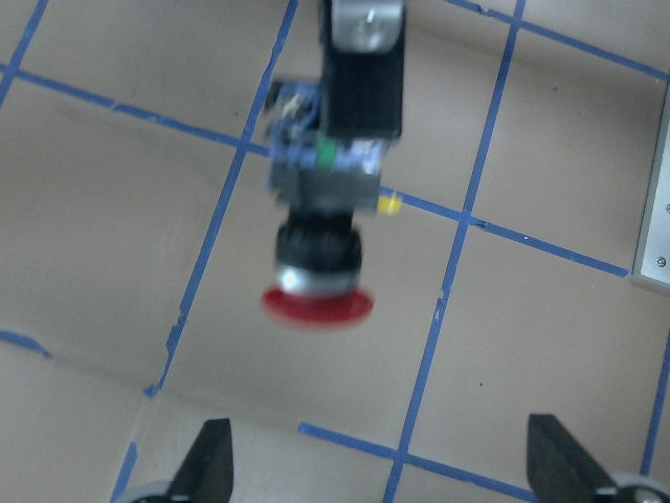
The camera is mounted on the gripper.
Measured in 3D, the distance from the spot at pixel <401, 401> to the spot at pixel <159, 141> is 0.35 m.
In this image, the depth of the spot at pixel <159, 141> is roughly 0.48 m.
The distance between the lens and the spot at pixel <401, 401> is 0.47 m.
The spot at pixel <458, 359> appears at a camera distance of 0.49 m.
